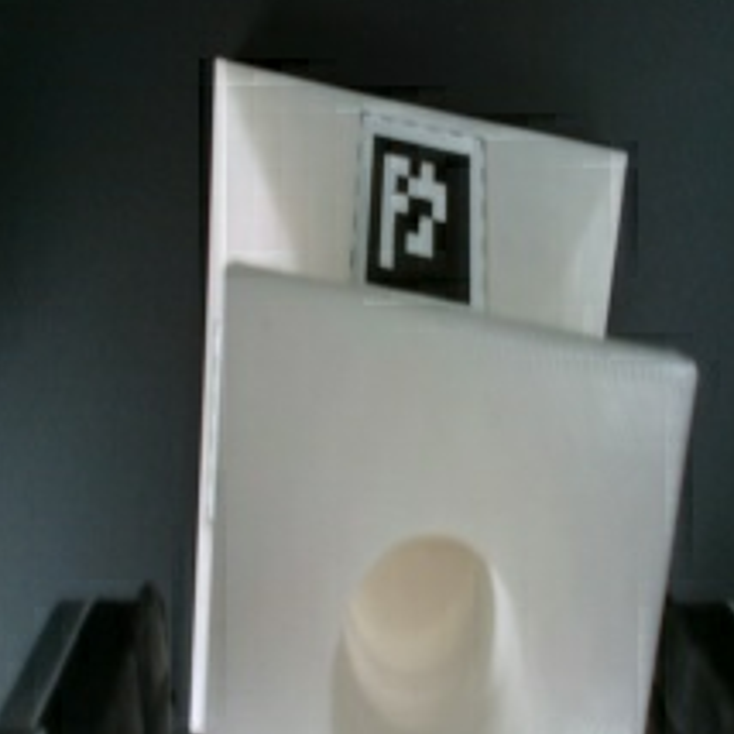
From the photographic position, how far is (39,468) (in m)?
0.131

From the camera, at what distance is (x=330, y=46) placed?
0.121 metres

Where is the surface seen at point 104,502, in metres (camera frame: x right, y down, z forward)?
(-0.064, 0.018, 0.133)

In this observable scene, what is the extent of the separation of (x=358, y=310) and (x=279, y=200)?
0.188ft

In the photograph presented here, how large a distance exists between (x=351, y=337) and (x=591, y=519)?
1.38 inches

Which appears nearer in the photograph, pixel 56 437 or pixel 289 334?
pixel 289 334

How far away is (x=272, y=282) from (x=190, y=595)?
0.271 feet

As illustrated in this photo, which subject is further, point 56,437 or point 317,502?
point 56,437

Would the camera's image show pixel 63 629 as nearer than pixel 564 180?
Yes

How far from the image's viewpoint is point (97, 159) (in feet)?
0.402

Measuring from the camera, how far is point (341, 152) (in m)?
0.119

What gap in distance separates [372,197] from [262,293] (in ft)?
0.158

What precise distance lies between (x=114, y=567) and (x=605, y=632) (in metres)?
0.112

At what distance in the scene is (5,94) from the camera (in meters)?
0.120

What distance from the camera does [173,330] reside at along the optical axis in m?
0.128

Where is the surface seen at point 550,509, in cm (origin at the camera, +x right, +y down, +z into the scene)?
(2.5, 1.1, 7.3)

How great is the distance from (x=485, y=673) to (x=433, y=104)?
7.1 cm

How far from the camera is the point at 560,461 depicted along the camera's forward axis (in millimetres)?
72

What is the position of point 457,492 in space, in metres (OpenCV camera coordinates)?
(0.012, 0.009, 0.073)

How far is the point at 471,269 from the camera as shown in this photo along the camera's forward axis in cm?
11.4

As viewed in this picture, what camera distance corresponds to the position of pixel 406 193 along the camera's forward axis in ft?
0.374
